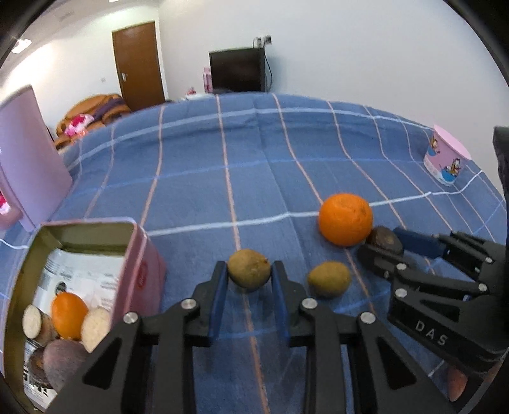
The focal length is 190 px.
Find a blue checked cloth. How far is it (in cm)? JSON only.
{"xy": [216, 175], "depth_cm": 21.6}
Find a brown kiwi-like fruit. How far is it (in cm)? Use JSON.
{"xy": [248, 266], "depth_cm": 11.1}
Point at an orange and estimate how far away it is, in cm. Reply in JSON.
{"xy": [345, 216], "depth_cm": 13.2}
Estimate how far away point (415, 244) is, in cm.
12.3
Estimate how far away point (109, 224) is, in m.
0.113
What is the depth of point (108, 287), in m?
0.123
